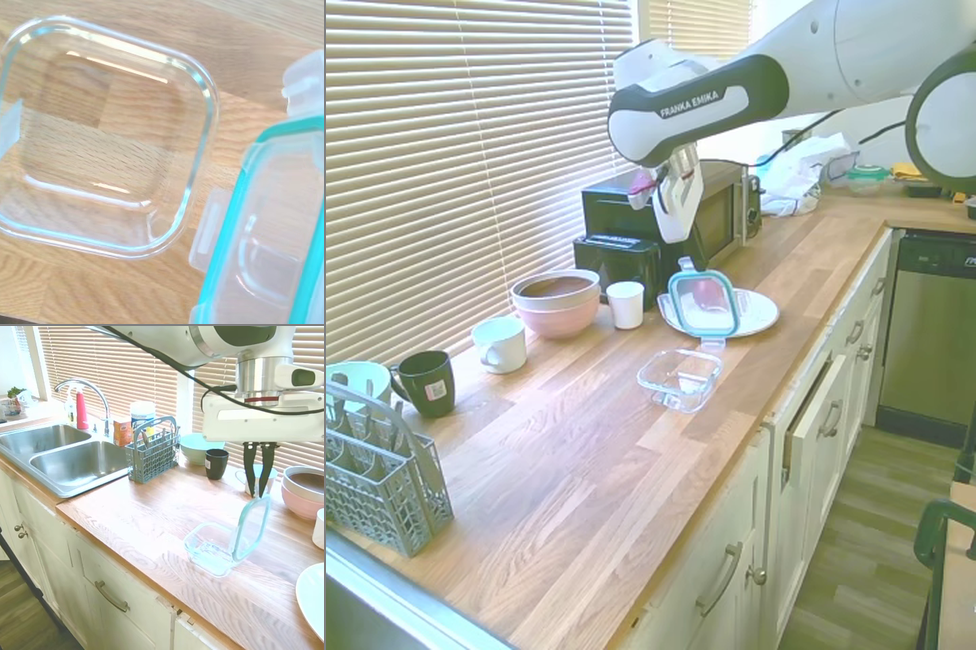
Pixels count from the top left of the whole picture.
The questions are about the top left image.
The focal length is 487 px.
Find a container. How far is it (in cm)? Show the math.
Position in the image: (96, 137)
Edge pixels: (71, 248), (120, 33)
Span in pixels = sqrt((120 - 71)**2 + (248 - 33)**2) = 221 px
Actual span ~ 15.4 cm
Depth = focal length * actual span / span in pixels = 487 * 15.4 / 221 = 33.9 cm
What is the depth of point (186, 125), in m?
0.344
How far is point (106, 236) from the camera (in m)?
0.349
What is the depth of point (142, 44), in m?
0.329
